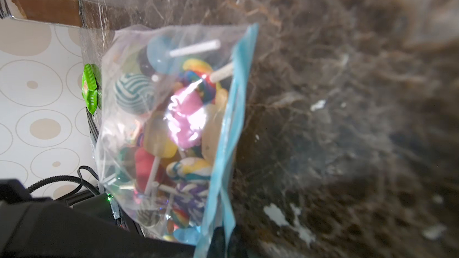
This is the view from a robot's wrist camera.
how much do i slide the jaws over and up or down so they're lined up on the green packet at pixel x=91, y=88
A) left 0.236 metres and up 0.004 metres
B) right 0.236 metres and up 0.004 metres
Answer: A) left 0.236 metres and up 0.004 metres
Gripper needs to face the black-capped jar at pixel x=34, y=5. What's the shift across and up/down?
A) right 0.282 metres and down 0.118 metres
B) left 0.282 metres and down 0.118 metres
C) right 0.282 metres and up 0.118 metres
D) left 0.282 metres and up 0.118 metres
Answer: D) left 0.282 metres and up 0.118 metres
The green packet at pixel x=91, y=88 — depth?
A) 0.220 metres
B) 0.320 metres
Answer: B) 0.320 metres
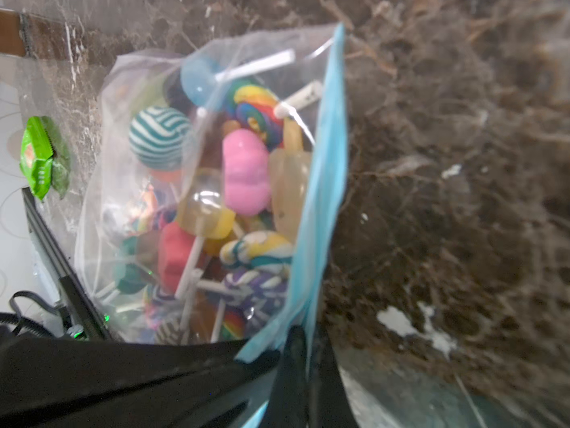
The green wrapper at pixel x=41, y=157 — depth?
A) 0.279 metres
B) 0.178 metres
Answer: A) 0.279 metres
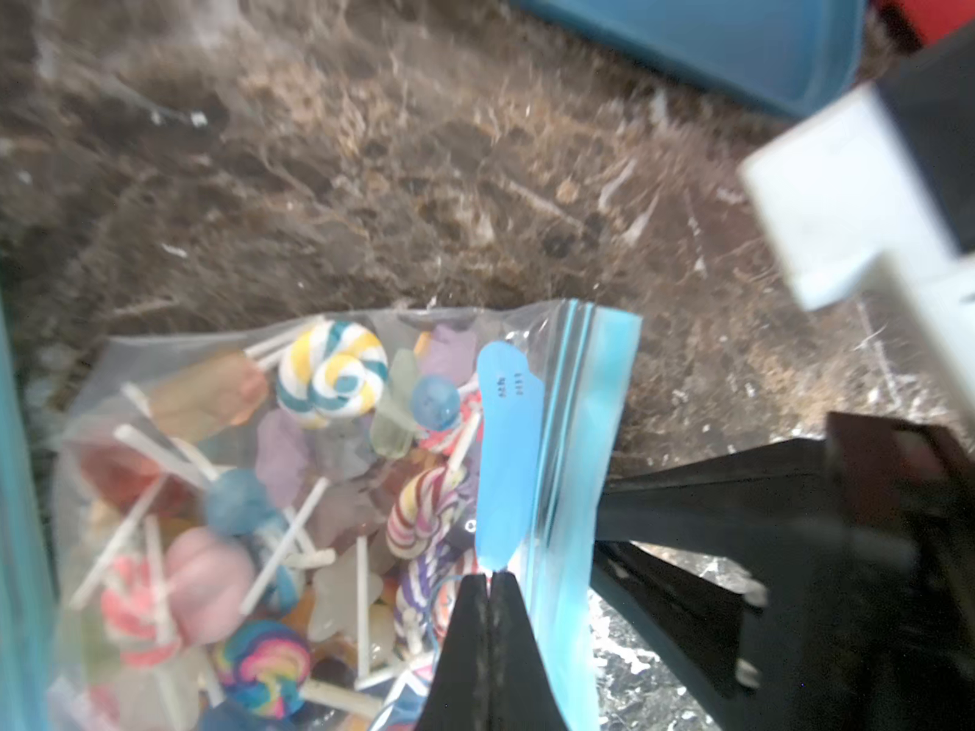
The candies at pixel x=331, y=373 — depth?
A) 0.016 metres
B) 0.029 metres
C) 0.100 metres
D) 0.054 metres
Answer: C) 0.100 metres
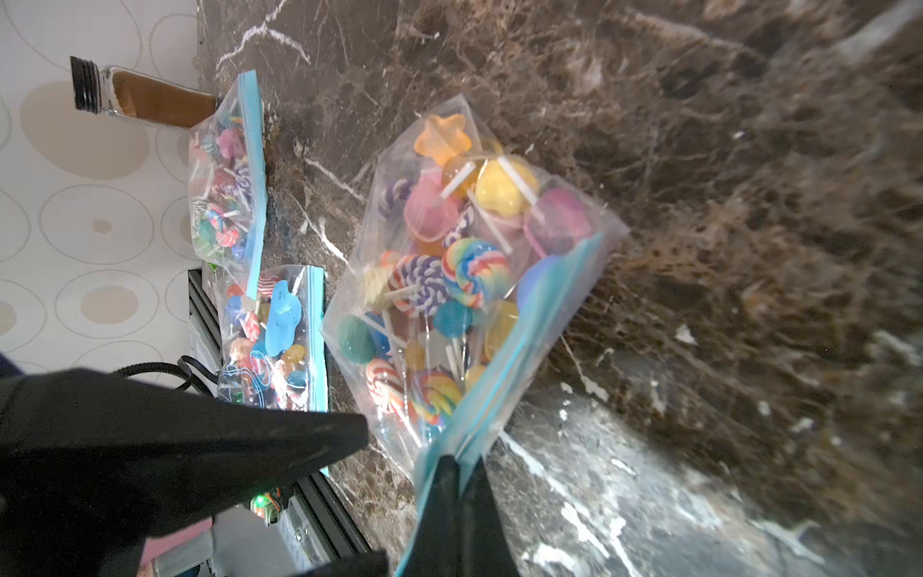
The brown bottle at pixel x=144, y=97 — depth?
A) 0.158 metres
B) 0.314 metres
Answer: B) 0.314 metres
